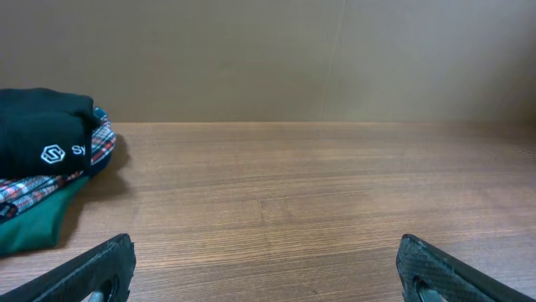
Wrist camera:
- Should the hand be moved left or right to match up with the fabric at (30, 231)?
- Left
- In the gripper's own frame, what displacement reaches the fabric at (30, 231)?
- 24.6 cm left, 12.5 cm down, 14.2 cm forward
